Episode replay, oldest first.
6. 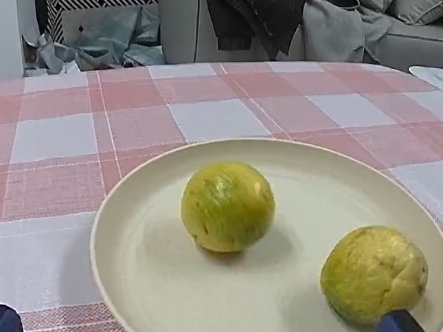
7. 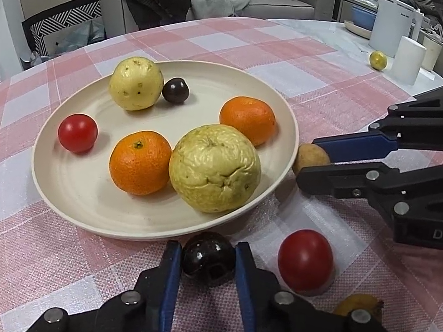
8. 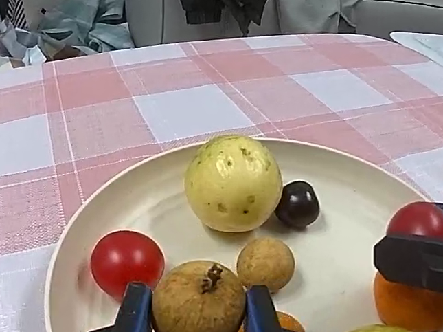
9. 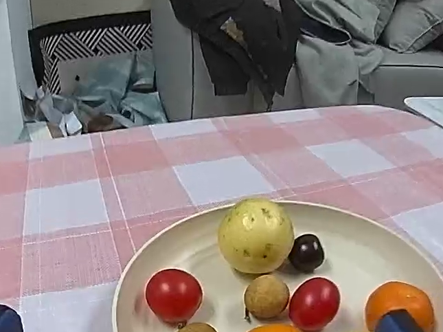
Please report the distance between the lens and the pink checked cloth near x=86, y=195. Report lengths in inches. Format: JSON {"estimate_in": 14.7}
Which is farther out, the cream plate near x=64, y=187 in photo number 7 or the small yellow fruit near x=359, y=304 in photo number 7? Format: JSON {"estimate": "cream plate"}
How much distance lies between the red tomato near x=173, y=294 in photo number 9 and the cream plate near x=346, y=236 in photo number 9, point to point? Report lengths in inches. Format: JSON {"estimate_in": 5.4}
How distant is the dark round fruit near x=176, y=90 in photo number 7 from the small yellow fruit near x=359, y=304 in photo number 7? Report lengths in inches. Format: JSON {"estimate_in": 8.2}
